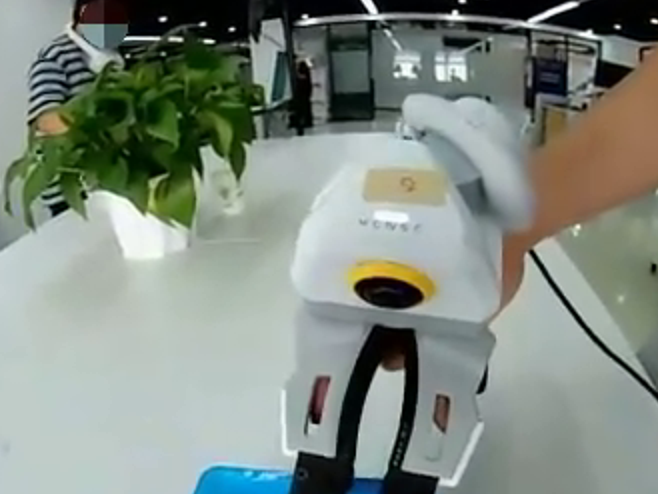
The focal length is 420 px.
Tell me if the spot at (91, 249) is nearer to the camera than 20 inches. no
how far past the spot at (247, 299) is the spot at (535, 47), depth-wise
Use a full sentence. The additional distance from the camera to the spot at (535, 47), beyond the spot at (247, 299), is 182.3 inches.
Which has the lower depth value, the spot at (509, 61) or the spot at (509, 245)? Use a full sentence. Of the spot at (509, 61) and the spot at (509, 245), nearest the camera position is the spot at (509, 245).
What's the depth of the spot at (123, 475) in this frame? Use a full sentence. From where the picture was taken, the spot at (123, 475) is about 9.7 inches away.
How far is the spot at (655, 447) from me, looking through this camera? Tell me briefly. The spot at (655, 447) sits 8.7 inches from the camera.
